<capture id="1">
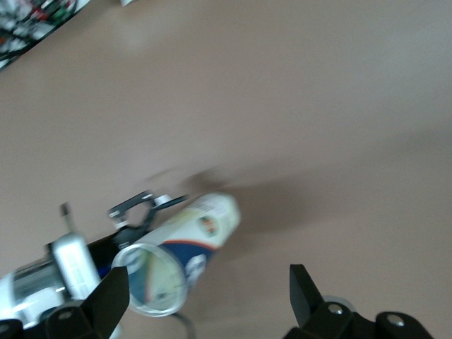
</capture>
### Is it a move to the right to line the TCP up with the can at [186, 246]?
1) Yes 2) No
2) No

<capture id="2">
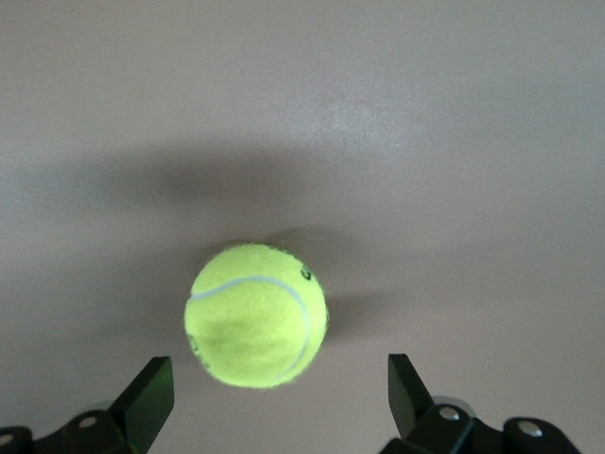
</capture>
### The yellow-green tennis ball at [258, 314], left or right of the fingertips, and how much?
left: 9 mm

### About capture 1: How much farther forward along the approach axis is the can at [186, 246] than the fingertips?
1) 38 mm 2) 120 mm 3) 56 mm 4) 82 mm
2) 120 mm

